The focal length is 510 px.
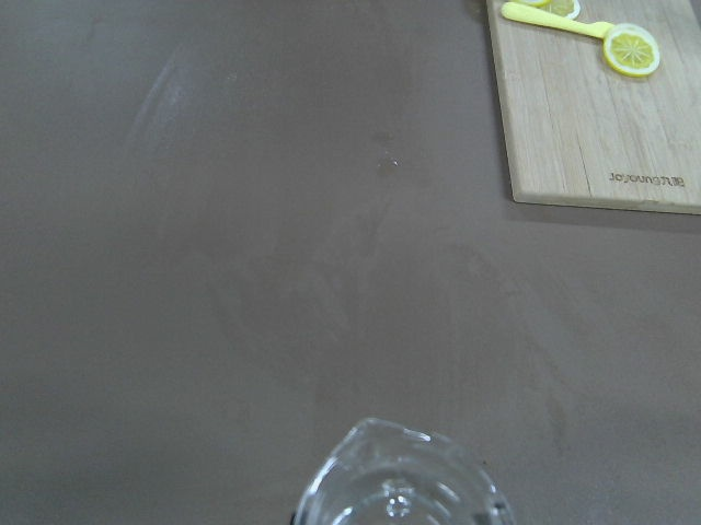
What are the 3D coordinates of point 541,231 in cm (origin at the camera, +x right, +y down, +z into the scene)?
(16.7, -2.6, 44.5)

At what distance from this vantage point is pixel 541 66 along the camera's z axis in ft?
1.71

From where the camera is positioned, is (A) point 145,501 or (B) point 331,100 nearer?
(A) point 145,501

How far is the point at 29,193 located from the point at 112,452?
9.19 inches

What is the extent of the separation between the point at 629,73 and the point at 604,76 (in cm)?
2.5

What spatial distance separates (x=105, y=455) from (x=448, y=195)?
1.102ft

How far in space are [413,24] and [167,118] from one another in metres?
0.29

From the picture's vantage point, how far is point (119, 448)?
0.34 m

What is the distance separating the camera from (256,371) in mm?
371

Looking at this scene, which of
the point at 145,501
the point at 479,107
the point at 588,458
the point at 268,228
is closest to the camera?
the point at 145,501

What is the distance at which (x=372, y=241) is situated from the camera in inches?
16.85

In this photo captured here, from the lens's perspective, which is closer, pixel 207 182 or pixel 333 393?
pixel 333 393

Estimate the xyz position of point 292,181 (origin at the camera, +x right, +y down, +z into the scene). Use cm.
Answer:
(-5.2, -7.1, 45.1)

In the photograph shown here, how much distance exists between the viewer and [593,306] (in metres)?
0.41

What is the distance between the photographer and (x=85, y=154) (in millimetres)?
447

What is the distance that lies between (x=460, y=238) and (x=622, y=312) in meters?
0.14

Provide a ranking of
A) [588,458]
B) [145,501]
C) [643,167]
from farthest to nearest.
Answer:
[643,167] > [588,458] > [145,501]

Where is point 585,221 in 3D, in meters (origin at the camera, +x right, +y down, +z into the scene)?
(0.209, -0.035, 0.453)

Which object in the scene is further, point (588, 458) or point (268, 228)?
point (268, 228)

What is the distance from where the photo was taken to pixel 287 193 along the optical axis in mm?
444

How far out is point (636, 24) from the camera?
562mm

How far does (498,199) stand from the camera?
0.46m

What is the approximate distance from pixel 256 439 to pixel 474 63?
429 mm
